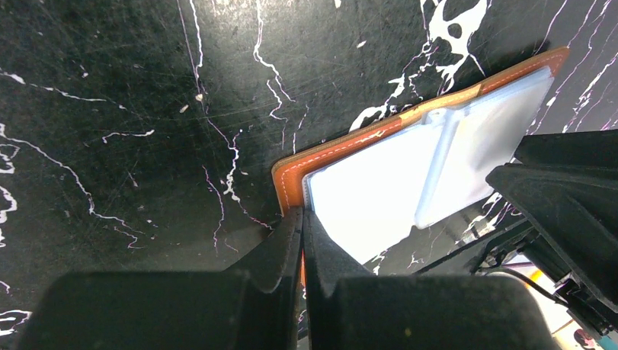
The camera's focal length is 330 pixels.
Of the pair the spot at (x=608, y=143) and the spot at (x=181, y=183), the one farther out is the spot at (x=608, y=143).
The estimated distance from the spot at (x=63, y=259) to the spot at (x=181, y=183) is 4.7cm.
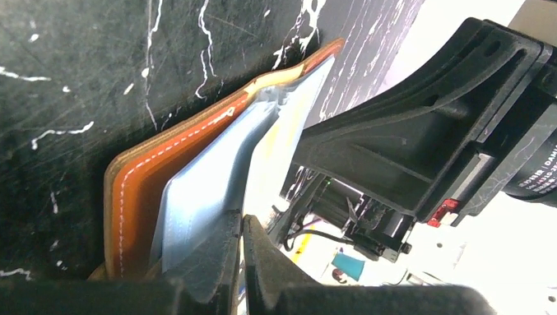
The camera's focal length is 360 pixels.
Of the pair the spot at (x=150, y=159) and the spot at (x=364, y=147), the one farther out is the spot at (x=364, y=147).
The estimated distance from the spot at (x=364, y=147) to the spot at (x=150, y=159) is 14.5cm.
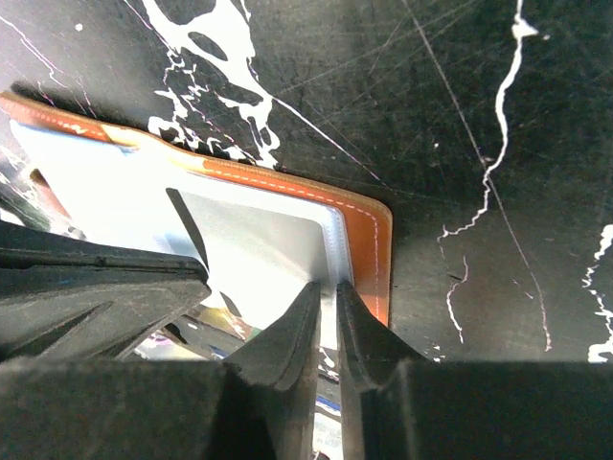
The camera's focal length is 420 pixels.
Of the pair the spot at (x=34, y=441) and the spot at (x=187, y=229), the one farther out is the spot at (x=187, y=229).
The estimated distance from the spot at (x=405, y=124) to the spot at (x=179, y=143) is 7.8cm.
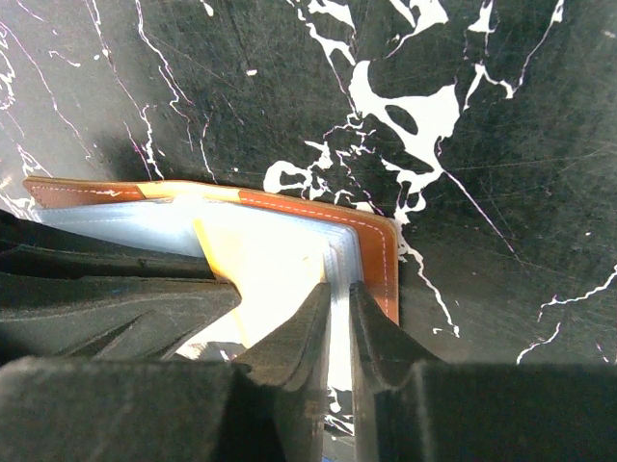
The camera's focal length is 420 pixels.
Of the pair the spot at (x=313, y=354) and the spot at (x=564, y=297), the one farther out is the spot at (x=564, y=297).
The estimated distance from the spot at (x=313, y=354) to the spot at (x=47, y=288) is 9.3cm.
